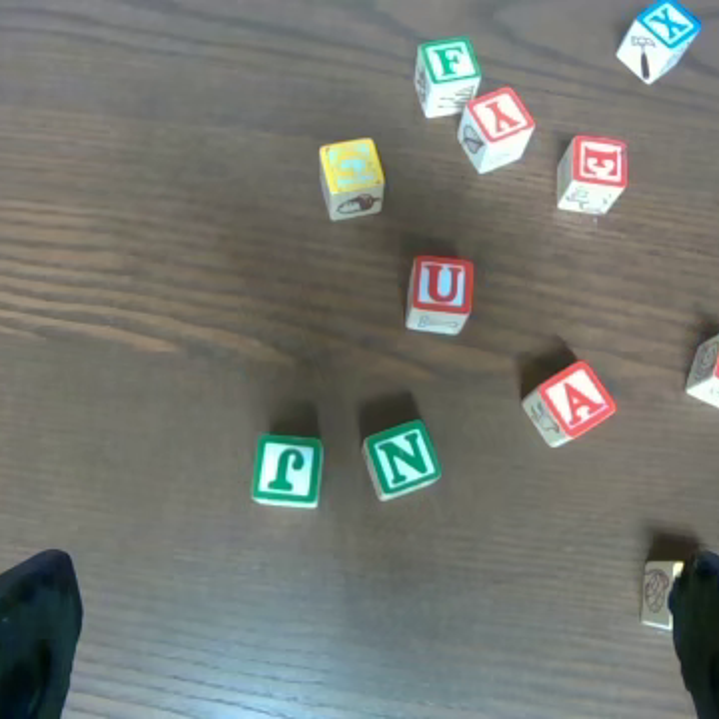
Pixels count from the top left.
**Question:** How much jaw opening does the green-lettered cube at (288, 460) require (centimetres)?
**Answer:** Looks like 3.0 centimetres.

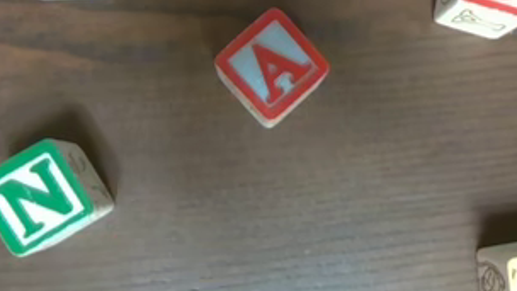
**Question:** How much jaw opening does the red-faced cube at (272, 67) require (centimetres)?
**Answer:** Looks like 3.1 centimetres.

